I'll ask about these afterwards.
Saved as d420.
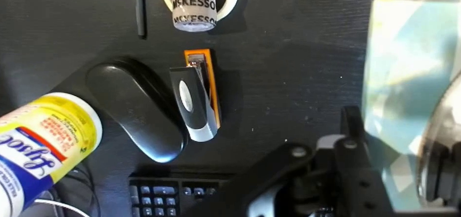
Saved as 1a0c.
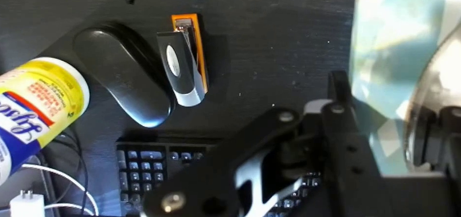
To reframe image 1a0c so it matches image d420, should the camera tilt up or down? up
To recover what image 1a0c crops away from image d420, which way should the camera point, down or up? up
